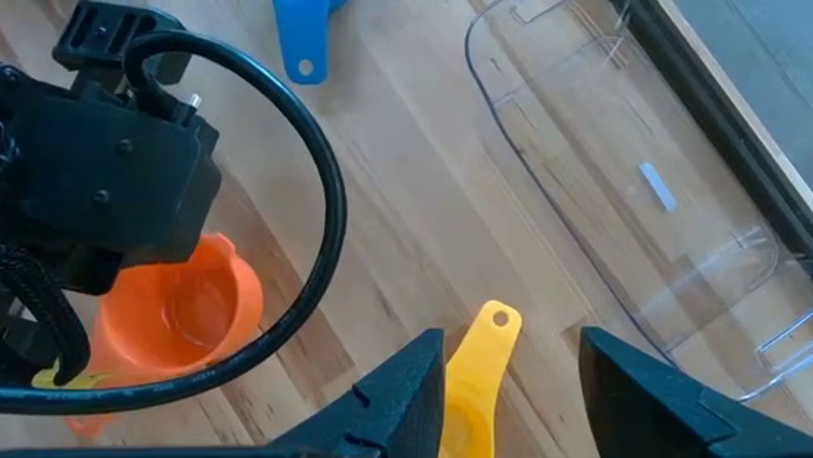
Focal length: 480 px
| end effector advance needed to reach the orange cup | 8.1 inches |
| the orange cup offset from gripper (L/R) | left: 8.7 inches |
